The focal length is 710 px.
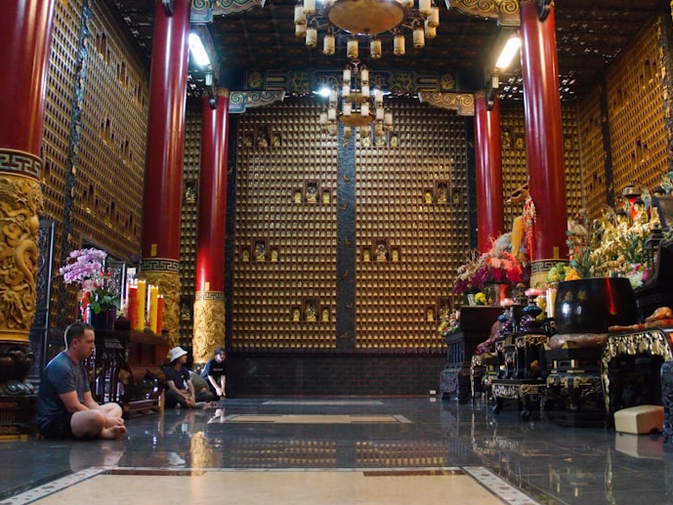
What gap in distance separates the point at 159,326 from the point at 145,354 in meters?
1.22

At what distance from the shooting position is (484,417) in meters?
6.94

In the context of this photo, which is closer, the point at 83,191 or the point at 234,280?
the point at 83,191

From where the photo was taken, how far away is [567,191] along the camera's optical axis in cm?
1801

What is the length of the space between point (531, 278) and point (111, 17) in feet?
31.7

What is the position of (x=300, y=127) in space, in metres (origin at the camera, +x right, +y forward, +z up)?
(-0.94, 18.53, 3.28)

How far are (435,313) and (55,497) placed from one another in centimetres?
1542

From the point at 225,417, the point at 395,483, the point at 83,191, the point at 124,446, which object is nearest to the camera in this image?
the point at 395,483

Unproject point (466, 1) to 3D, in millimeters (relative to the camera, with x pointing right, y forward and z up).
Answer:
(2364, 12670, 4568)

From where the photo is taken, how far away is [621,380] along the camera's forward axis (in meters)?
5.43

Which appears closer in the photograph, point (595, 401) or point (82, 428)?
point (82, 428)

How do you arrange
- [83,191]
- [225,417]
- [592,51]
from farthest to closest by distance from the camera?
[592,51]
[83,191]
[225,417]

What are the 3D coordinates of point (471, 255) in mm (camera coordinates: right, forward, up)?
(3295, 17251, -68)

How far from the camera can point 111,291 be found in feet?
24.2

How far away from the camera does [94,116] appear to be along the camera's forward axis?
13281mm

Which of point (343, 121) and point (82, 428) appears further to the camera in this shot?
point (343, 121)

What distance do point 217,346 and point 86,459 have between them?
1179 cm

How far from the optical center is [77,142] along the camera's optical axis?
487 inches

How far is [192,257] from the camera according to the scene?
18300 mm

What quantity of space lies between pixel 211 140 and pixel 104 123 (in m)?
2.75

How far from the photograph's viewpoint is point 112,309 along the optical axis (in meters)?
7.18

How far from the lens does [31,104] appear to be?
555 centimetres

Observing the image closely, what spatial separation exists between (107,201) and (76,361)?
9.98 m
